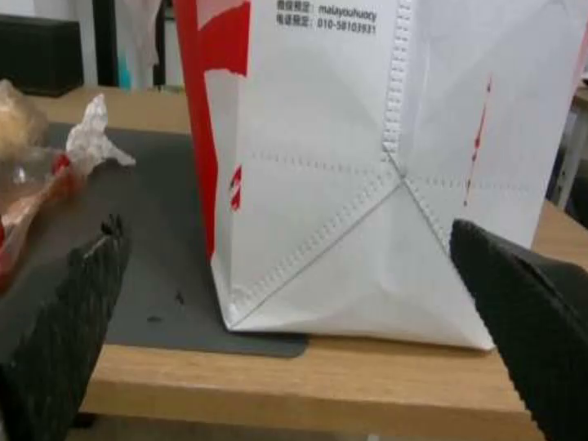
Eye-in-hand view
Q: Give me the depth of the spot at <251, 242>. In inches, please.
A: 10.5 inches, roughly.
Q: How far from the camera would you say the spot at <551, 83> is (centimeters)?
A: Around 24.5 centimeters.
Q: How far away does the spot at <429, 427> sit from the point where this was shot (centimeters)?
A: The camera is 27.0 centimeters from the spot at <429, 427>.
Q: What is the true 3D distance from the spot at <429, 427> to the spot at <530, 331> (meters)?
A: About 0.198 meters apart.
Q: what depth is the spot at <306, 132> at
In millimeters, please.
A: Its depth is about 246 millimeters.
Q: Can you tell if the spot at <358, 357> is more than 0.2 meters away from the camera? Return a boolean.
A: True
